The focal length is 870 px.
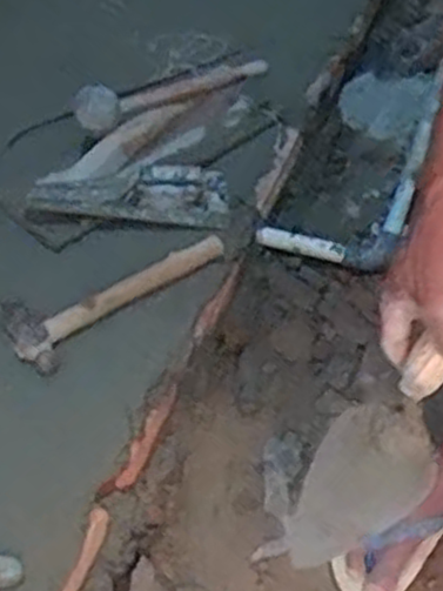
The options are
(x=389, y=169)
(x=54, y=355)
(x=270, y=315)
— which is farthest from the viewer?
(x=389, y=169)

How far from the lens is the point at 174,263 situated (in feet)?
3.90

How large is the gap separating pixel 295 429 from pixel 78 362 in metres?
0.29

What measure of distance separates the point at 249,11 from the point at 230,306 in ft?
2.28

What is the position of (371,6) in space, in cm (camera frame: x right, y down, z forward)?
(28.0, -53.7, 166.9)

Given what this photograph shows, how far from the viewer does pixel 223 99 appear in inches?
55.70

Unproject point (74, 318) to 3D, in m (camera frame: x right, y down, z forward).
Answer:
(-0.190, 0.031, 1.125)

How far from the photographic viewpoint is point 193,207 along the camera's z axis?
125.7 centimetres

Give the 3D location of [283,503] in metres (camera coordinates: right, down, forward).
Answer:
(0.070, 0.235, 0.974)

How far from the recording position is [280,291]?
1.23 meters

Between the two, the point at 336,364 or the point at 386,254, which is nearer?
the point at 336,364

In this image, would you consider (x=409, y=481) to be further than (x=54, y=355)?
No

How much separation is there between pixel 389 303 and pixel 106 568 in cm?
51.3

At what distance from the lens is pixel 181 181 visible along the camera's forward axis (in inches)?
49.92

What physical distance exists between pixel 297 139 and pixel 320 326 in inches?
14.09

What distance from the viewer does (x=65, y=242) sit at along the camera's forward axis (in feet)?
3.97

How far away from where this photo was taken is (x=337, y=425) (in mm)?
706

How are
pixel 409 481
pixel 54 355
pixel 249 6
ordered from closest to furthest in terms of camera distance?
pixel 409 481 → pixel 54 355 → pixel 249 6

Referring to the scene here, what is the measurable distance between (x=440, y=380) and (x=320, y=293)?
1.987 ft

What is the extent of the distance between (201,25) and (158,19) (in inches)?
3.44

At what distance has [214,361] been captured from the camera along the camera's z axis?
113.4 cm

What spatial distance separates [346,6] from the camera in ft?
5.40
